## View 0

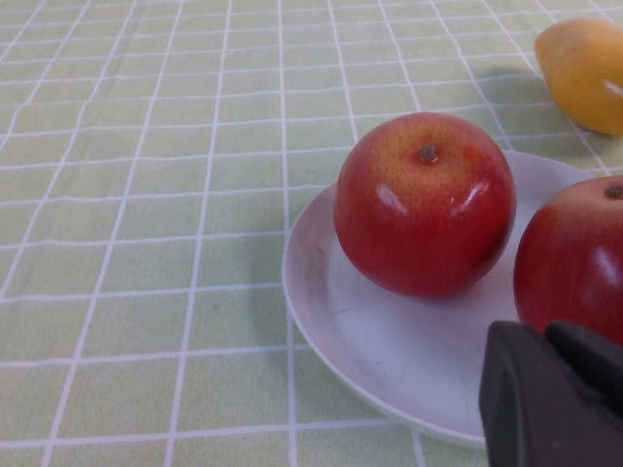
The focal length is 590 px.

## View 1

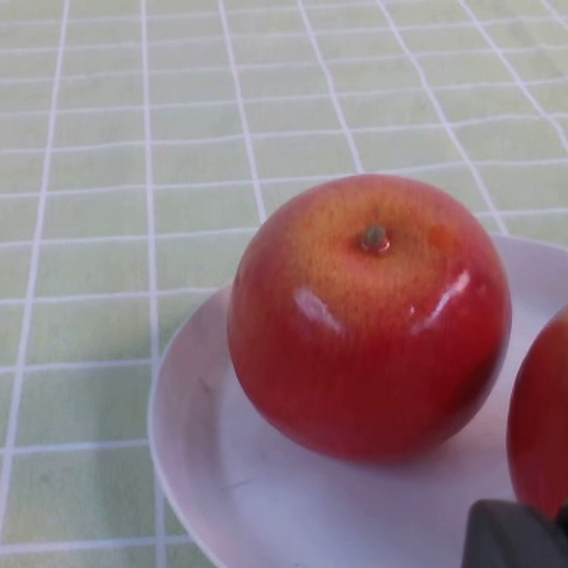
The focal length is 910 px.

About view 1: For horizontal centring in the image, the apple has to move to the left.
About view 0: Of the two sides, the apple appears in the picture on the right.
